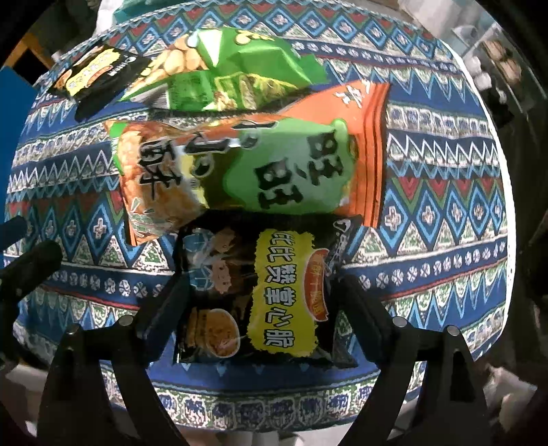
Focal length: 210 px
1. Give a pixel on a green bag, and its distance along the optical axis in mm. (Use "can't see it" if it's out of view.)
233,69, 99 mm
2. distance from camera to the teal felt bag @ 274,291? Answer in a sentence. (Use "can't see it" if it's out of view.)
can't see it
3. What's the z-distance of the surface at 209,295 from the camera? Answer in a sentence.
The surface at 209,295 sits about 93 mm away.
4. Say how far the surface at 252,55 is from the orange bag @ 240,165. Answer in a sentence. (Use "can't see it" if it's out of view.)
It comes to 71 mm.
